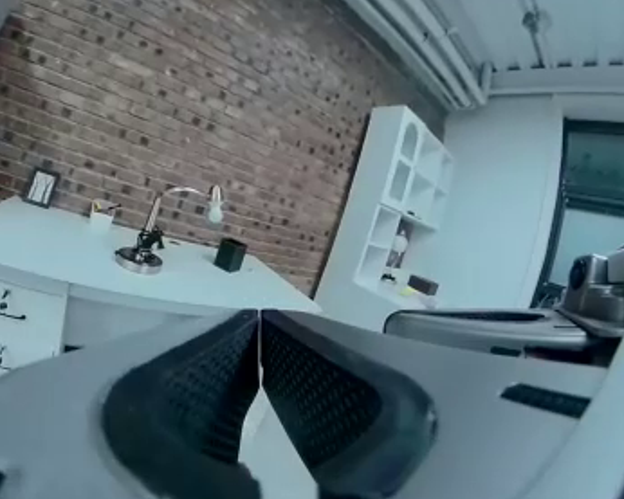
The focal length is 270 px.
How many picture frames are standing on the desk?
One
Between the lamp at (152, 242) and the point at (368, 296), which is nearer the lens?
lamp at (152, 242)
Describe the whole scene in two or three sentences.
The view is tilted and shows a room with a brick wall, a white desk and a tall white shelf unit. On the desk are a small framed picture, a white cup holding a few thin items, a shiny metal lamp and a dark open container. Dark gripper fingers fill the bottom of the view, and pale pipes run along the ceiling.
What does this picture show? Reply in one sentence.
A robot gripper with dark fingers is in front of a white desk against a brick wall, with a tall white shelf unit to the right.
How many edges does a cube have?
Twelve
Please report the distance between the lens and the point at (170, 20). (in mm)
828
